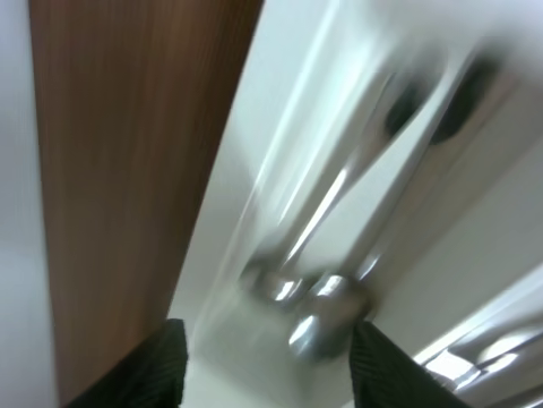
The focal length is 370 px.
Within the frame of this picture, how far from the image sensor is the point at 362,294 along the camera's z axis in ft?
0.710

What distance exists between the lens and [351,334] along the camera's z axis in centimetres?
23.8

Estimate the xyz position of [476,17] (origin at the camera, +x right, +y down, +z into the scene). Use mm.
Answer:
(72, -66, 129)

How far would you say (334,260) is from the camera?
21.3cm

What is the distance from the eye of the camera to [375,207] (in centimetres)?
18.5

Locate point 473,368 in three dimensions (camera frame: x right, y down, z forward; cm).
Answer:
(11.7, 9.5, 21.4)

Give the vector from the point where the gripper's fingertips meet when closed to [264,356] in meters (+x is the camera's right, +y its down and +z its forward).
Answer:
(-0.003, 0.075, 0.168)

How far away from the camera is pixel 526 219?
15.9 cm

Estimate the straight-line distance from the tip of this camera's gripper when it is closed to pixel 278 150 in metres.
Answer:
0.071

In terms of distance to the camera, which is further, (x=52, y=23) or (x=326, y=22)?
(x=52, y=23)

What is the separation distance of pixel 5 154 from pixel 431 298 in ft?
0.961

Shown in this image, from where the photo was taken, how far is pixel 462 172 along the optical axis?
0.520 feet

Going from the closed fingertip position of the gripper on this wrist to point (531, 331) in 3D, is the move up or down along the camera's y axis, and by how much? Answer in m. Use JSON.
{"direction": "down", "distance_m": 0.030}

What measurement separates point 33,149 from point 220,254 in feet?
0.628

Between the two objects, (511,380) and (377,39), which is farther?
(511,380)

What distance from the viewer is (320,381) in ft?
0.822

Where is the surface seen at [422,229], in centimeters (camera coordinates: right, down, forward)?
(7.4, 1.2, 18.0)

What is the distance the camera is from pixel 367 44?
14.7cm

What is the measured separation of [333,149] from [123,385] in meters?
0.144

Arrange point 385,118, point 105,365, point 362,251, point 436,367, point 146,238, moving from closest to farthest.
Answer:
point 385,118
point 362,251
point 436,367
point 146,238
point 105,365

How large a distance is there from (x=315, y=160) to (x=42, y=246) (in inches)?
11.97

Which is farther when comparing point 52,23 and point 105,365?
point 105,365

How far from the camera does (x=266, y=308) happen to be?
10.27 inches

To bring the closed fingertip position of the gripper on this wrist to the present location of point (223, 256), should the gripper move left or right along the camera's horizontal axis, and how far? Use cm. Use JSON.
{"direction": "left", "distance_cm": 2.1}

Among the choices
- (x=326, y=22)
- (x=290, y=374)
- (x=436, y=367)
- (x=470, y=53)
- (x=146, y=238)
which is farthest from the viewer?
(x=146, y=238)

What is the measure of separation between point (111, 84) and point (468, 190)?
19.9 centimetres
